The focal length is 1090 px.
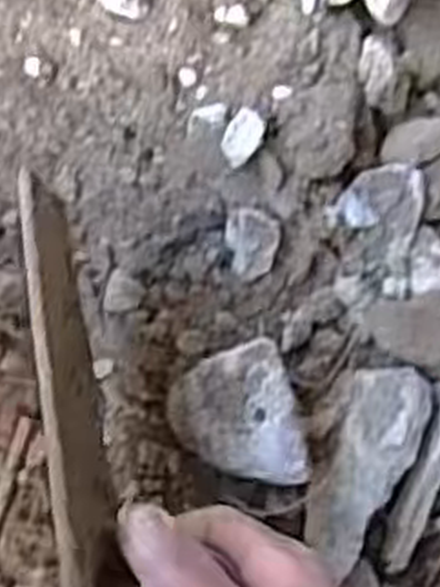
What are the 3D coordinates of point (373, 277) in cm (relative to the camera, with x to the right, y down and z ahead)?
(7.9, -0.9, 55.5)

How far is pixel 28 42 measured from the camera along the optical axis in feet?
1.866

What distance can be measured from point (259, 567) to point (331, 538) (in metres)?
0.101

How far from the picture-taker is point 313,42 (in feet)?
1.833

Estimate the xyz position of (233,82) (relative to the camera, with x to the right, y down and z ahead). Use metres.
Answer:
(0.007, -0.110, 0.561)

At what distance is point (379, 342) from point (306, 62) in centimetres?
14.9

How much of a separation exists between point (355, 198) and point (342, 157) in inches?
1.08

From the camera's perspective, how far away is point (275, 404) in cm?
49.2

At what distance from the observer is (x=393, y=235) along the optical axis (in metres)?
0.554

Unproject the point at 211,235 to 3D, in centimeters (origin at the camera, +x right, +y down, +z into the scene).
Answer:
(-0.4, -2.9, 54.0)

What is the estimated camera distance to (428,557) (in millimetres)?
557

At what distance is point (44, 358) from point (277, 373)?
12.6 centimetres

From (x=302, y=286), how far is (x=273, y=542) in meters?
0.144

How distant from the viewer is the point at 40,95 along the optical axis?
564mm

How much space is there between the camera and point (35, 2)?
0.572m

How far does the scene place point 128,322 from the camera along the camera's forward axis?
1.778ft

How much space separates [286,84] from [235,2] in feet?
0.210

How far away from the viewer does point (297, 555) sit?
0.437m
